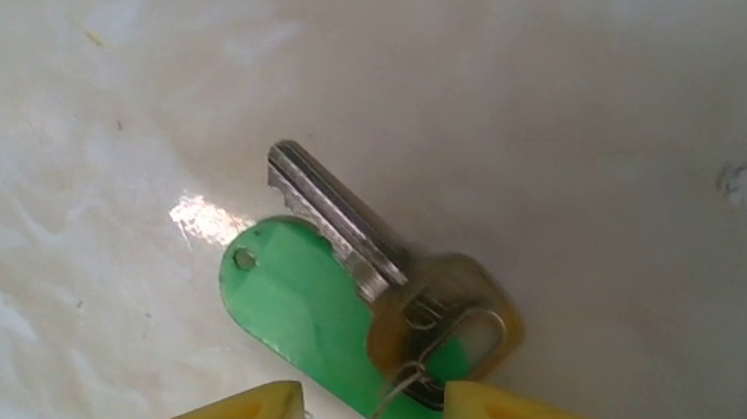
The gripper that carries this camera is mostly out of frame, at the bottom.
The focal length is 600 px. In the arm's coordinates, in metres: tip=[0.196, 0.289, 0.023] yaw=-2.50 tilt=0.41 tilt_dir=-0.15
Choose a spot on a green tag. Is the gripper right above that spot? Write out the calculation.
Green tag: at (302, 305)
Going straight down, the gripper lands at: (391, 379)
Gap right in the image ~ -0.016 m
Gap up in the image ~ 0.012 m
Image right, in the arm's axes = (cos(yaw), sin(yaw)) = (cos(-2.50), sin(-2.50)) = (-0.801, -0.598)
Image up, in the arm's axes = (-sin(yaw), cos(yaw)) = (0.598, -0.801)
Move = gap right * image right + gap up * image up = -0.016 * (-0.801, -0.598) + 0.012 * (0.598, -0.801) = (0.020, 0.000) m
Target = tip + move = (0.196, 0.289) + (0.020, 0.000) = (0.216, 0.289) m
Distance to move = sqrt(0.020**2 + 0.000**2) = 0.02000 m
Lined up (within 0.02 m)? 0.02000 >= 0.02, so no
